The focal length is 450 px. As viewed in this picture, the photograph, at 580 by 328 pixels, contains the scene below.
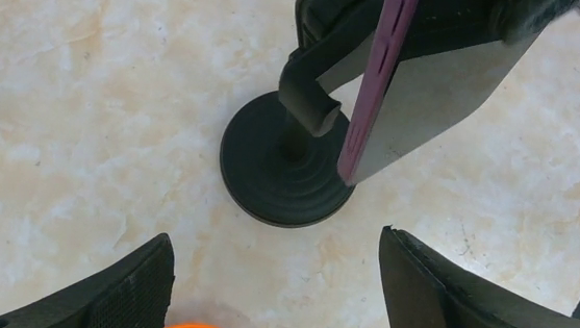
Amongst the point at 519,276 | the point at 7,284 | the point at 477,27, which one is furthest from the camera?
the point at 519,276

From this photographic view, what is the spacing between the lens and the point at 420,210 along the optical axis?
0.361 metres

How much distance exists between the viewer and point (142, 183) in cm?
35.2

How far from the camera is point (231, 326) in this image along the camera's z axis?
323mm

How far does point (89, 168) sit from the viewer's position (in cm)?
35.3

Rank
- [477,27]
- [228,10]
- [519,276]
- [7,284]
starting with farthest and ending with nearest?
[228,10], [519,276], [7,284], [477,27]

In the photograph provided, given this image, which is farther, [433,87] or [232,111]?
[232,111]

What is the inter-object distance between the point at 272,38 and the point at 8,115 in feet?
0.749

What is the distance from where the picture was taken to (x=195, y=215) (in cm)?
34.7

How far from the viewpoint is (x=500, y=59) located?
0.423 feet

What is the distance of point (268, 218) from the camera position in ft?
1.116

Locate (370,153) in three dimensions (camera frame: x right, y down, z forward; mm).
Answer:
(27, -3, 153)

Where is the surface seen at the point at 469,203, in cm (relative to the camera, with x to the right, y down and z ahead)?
(14.5, 3.2, 36.6)

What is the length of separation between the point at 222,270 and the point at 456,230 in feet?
0.613

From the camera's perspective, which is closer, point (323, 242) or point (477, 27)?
point (477, 27)

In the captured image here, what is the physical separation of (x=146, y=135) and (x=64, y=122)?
0.223 feet

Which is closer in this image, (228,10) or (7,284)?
(7,284)

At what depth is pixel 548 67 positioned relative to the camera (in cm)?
41.2

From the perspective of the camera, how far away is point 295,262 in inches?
13.43

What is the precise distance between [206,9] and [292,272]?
9.52 inches

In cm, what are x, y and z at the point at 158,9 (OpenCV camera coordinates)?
(-11.7, -13.7, 40.3)

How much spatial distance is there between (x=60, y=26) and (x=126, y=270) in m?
0.358

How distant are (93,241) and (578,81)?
17.15 inches
